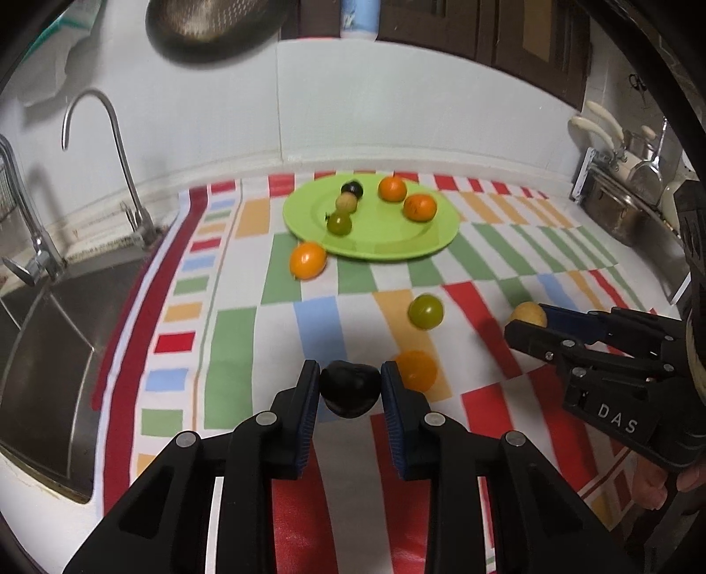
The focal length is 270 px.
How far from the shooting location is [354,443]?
0.501ft

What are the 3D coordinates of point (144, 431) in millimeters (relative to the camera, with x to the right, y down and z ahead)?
(-153, 97, 140)

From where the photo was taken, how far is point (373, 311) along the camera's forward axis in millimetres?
227

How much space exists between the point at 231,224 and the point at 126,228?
235mm

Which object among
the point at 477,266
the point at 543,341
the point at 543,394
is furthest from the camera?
the point at 477,266

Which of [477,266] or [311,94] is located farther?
[311,94]

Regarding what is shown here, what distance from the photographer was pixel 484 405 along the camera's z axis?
0.168 m

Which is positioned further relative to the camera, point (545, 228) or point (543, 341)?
point (545, 228)

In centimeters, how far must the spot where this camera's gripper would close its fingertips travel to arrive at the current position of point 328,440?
5.9

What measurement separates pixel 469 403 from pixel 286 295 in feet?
0.578

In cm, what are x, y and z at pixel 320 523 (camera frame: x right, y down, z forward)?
(-1.7, 12.8, 11.6)

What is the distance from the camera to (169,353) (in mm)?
188

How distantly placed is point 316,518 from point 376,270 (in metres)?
0.219

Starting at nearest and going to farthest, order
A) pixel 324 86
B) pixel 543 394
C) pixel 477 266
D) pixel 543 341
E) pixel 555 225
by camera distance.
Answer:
pixel 543 341 → pixel 543 394 → pixel 477 266 → pixel 324 86 → pixel 555 225

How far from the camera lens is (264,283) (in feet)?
0.814

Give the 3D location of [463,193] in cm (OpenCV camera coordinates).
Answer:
(19.8, -18.6, 41.9)

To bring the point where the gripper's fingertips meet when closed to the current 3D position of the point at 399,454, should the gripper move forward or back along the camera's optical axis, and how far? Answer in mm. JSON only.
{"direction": "back", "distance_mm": 59}

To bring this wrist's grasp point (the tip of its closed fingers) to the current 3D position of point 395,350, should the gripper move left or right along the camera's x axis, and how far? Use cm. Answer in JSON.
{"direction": "right", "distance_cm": 3.4}

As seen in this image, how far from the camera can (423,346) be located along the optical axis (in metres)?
0.204

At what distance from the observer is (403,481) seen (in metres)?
0.135

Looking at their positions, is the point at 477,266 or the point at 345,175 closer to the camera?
the point at 477,266

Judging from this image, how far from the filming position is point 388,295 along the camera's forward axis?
24.1 centimetres

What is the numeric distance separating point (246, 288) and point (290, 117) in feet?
0.926

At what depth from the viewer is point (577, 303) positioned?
0.243m

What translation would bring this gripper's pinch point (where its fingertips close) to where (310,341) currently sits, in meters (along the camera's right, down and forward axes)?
(-0.030, -0.003, 0.075)

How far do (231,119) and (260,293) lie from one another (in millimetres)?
294

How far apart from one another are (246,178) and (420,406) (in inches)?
16.27
